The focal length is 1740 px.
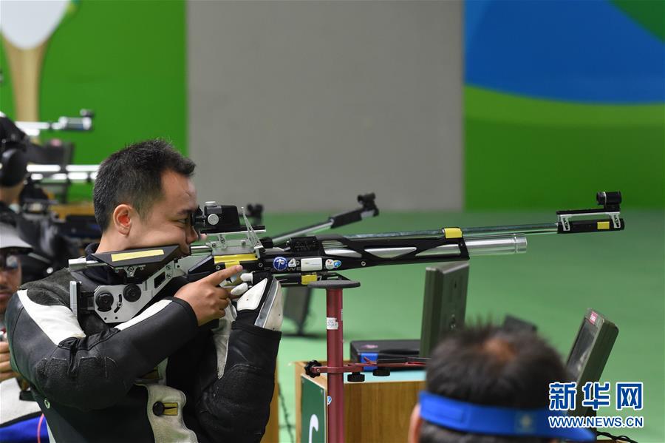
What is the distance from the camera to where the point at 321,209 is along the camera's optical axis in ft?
82.6

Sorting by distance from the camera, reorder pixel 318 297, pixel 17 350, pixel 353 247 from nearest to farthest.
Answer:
pixel 17 350 < pixel 353 247 < pixel 318 297

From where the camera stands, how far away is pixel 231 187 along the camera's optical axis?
2447 cm

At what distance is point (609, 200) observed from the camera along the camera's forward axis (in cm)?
439

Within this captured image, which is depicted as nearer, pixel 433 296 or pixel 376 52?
pixel 433 296

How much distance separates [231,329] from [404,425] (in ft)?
4.82

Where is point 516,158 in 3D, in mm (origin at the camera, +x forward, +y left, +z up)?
(25156, -2656, 908)

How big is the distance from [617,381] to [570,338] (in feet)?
5.57

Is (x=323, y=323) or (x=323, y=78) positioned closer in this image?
(x=323, y=323)

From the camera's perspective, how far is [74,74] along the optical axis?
23.2 metres

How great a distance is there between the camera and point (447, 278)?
518cm

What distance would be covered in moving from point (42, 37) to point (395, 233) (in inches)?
746

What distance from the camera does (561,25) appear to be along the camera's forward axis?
24141 millimetres

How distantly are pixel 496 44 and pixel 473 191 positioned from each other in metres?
2.25

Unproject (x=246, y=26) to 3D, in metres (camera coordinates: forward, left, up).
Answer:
(24.22, 1.20, 2.71)

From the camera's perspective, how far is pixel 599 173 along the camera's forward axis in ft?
80.9

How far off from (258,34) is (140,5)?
1.77m

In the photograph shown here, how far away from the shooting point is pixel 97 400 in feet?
10.5

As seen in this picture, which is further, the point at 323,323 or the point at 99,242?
the point at 323,323

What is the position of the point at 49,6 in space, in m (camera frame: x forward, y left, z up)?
(22.61, 3.67, 2.79)

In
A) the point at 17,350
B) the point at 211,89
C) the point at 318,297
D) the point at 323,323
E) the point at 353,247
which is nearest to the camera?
the point at 17,350

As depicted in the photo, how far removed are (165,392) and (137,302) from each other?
221 mm

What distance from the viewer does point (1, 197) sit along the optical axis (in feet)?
25.6
